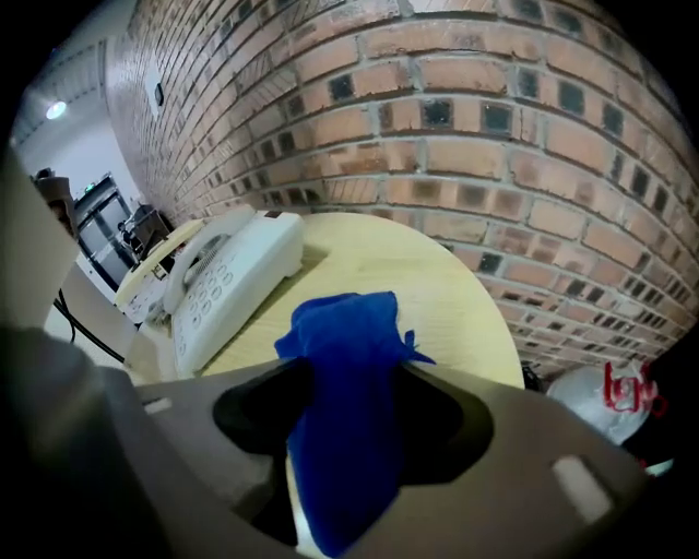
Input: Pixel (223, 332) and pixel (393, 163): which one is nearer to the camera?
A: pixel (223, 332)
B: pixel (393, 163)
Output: A: pixel (223, 332)
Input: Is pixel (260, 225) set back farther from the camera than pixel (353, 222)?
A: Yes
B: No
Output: B: No
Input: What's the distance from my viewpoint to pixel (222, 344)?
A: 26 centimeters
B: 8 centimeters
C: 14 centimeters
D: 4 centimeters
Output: C: 14 centimeters
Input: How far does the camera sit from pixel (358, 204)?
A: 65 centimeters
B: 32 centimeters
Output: B: 32 centimeters
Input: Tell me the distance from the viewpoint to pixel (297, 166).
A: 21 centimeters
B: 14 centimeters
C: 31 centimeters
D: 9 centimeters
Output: C: 31 centimeters
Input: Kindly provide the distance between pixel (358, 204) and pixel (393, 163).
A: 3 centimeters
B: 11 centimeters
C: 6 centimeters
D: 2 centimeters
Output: B: 11 centimeters
